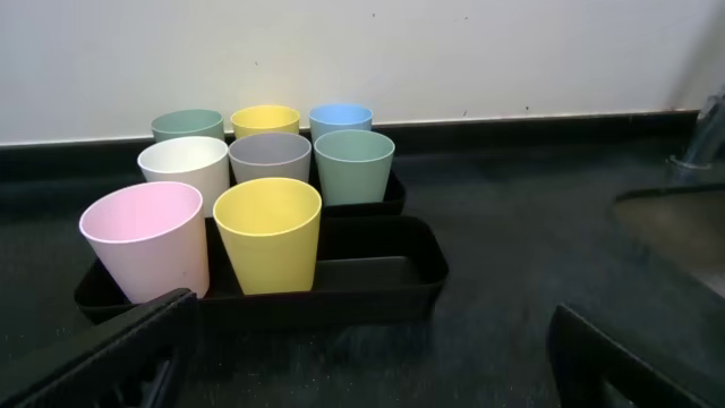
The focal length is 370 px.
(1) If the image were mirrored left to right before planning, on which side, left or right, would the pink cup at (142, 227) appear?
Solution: right
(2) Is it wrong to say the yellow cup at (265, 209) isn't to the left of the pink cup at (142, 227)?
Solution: no
